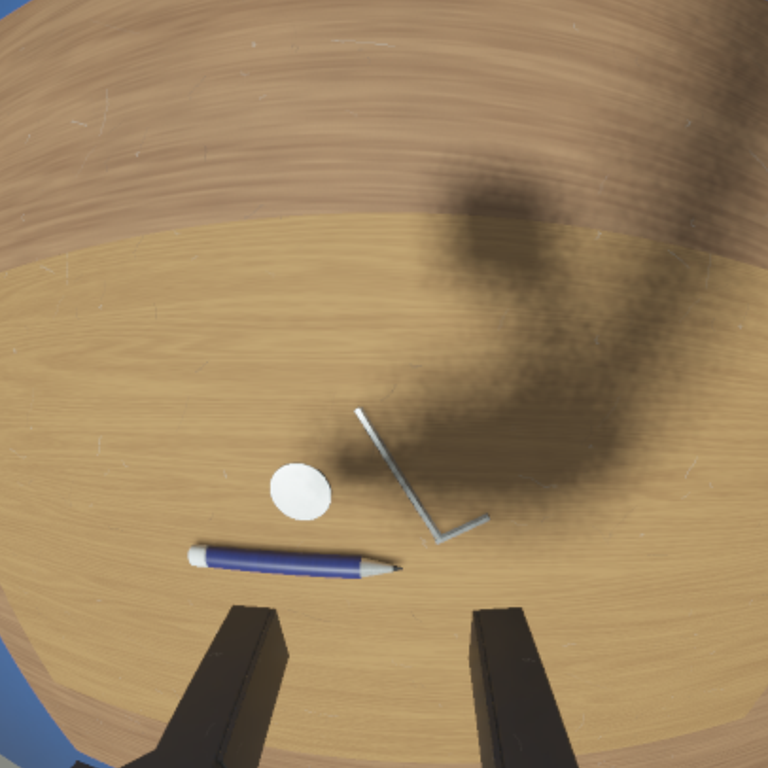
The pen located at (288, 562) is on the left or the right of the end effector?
left

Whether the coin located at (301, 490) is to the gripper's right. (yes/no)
no

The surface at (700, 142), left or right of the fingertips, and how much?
11.7 centimetres right

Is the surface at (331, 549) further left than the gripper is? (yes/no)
yes

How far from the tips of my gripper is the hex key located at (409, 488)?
about 7.9 centimetres

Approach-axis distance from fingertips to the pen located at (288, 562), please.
about 7.4 centimetres

